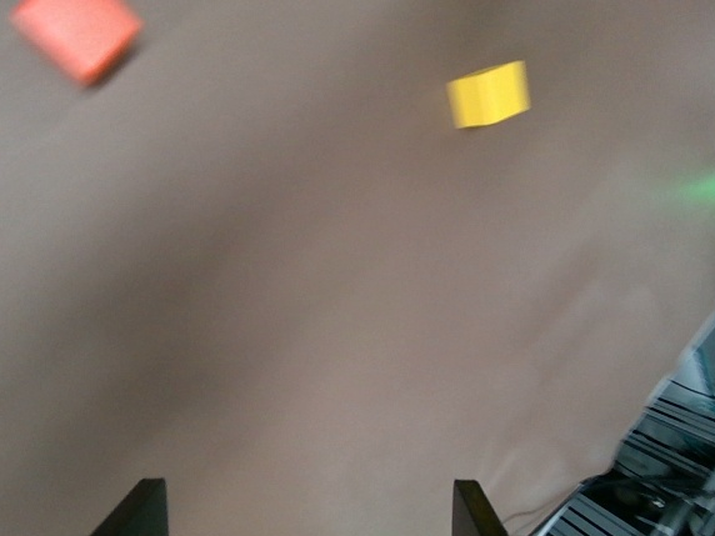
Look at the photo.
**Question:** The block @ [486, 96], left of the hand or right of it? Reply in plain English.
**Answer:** Relative to the end effector, the block @ [486, 96] falls on the right.

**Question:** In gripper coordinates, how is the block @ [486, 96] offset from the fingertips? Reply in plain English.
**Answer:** Using the gripper's own axes, the move from the fingertips to the block @ [486, 96] is 0.152 m right, 0.240 m up and 0.334 m forward.

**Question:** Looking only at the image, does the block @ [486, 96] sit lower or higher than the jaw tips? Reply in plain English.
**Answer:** In the image, the block @ [486, 96] appears higher than the jaw tips.

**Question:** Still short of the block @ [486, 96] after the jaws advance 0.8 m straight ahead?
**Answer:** nope

